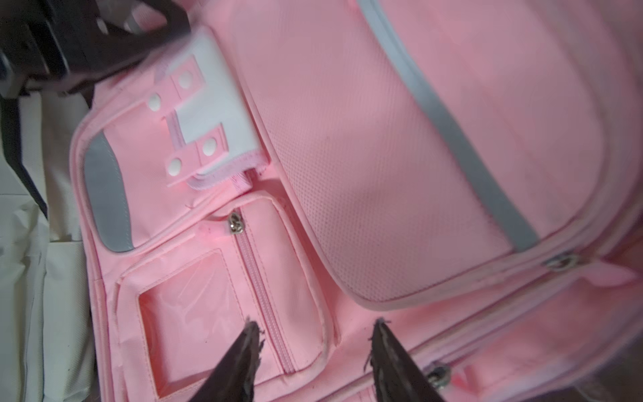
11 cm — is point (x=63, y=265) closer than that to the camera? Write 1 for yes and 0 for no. 0
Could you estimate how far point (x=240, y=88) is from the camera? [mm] 163 mm
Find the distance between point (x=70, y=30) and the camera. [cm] 12.5 cm
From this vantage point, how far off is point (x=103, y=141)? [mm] 206 mm
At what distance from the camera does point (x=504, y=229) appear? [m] 0.102 m
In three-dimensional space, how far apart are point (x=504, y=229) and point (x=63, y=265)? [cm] 36.9 cm
